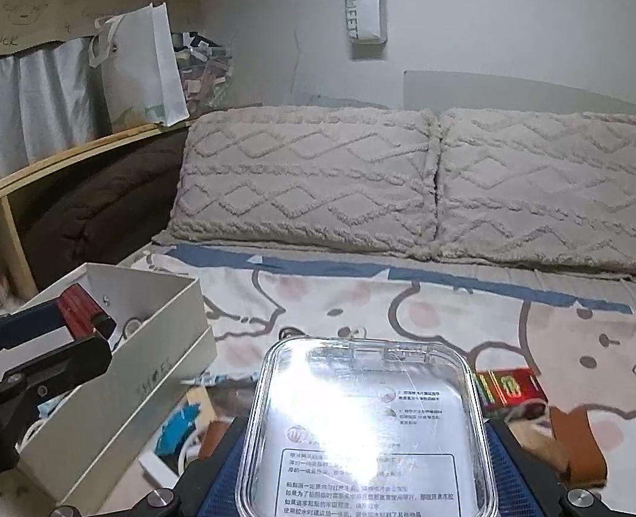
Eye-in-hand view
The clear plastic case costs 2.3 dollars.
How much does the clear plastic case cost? 2.3 dollars
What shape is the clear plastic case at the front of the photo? It is a rectangle with rounded corners.
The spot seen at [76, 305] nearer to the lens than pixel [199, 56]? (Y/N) Y
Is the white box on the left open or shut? The white box is open at the top.
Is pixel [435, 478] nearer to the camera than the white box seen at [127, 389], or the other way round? Of the white box seen at [127, 389] and pixel [435, 478], the camera is closer to pixel [435, 478].
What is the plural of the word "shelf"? The plural of "shelf" is "shelves".
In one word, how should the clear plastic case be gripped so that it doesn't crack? Gently
